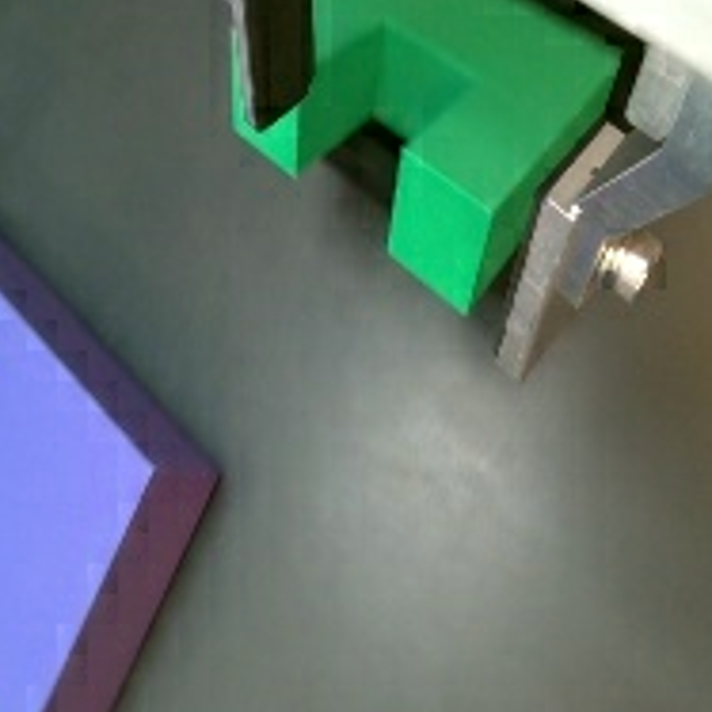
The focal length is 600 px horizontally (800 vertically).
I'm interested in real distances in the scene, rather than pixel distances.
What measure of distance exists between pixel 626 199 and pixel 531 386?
0.479 ft

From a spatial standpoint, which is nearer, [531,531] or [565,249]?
[565,249]

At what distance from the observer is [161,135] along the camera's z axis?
1.032 feet

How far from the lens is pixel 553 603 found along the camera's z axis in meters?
0.23

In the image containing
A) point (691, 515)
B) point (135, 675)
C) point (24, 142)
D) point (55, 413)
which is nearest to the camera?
point (691, 515)

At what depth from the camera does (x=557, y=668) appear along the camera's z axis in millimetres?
227

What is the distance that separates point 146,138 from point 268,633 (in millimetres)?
202

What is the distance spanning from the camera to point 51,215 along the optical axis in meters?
0.33

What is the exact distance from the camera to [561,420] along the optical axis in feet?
0.78

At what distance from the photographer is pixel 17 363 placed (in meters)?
0.26

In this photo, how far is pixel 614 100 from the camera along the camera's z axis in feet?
0.77

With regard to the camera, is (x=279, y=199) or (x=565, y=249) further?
(x=279, y=199)

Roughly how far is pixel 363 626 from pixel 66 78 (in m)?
0.28

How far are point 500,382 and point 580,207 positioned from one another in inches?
5.67

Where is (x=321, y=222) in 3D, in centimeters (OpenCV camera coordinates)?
(-1.6, -4.7, 27.9)

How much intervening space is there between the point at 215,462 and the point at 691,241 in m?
0.21

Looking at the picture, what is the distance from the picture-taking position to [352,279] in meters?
0.27

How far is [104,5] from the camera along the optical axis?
33.9cm

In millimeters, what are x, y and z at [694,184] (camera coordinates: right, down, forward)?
(53, -20, 93)

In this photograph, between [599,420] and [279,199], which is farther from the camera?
[279,199]

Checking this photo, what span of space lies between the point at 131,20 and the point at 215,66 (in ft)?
0.21

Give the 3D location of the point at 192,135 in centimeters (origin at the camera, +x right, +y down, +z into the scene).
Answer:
(-8.6, -8.7, 30.8)

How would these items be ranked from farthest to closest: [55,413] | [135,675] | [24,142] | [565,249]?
[24,142]
[135,675]
[55,413]
[565,249]
